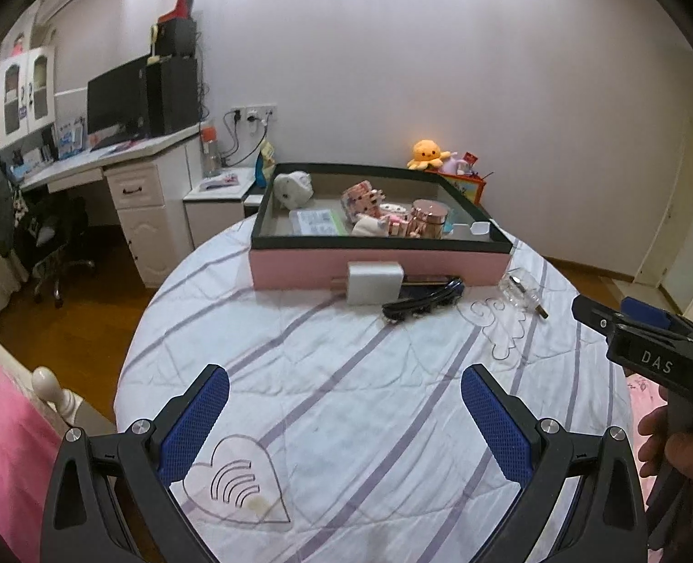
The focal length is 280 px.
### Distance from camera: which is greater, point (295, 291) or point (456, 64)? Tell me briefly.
Point (456, 64), by depth.

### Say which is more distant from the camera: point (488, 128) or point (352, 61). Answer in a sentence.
It would be point (488, 128).

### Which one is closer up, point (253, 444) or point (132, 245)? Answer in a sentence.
I'd say point (253, 444).

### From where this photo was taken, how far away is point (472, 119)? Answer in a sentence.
It's roughly 118.6 centimeters from the lens.

